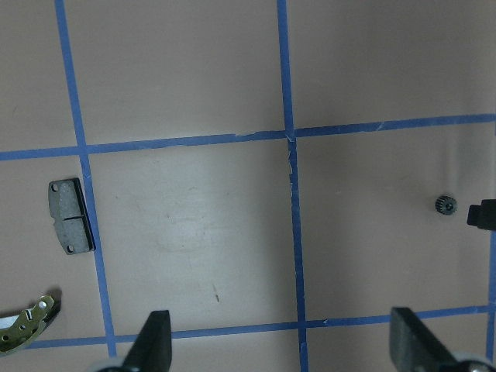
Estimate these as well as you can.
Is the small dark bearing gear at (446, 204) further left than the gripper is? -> Nope
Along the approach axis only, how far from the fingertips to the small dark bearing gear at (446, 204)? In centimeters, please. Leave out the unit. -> 27.1
